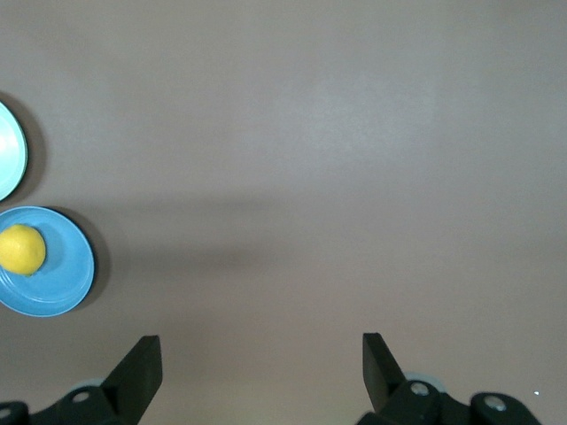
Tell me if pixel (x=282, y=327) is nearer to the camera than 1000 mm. Yes.
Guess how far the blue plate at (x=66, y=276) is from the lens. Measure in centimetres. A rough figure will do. Maybe 60 cm.
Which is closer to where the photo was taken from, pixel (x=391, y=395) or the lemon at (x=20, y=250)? Pretty sure it's pixel (x=391, y=395).
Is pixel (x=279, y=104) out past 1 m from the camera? No.
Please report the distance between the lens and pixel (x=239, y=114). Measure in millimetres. Maybe 560 mm.
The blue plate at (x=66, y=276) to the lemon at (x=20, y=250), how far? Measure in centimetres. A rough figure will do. 9 cm
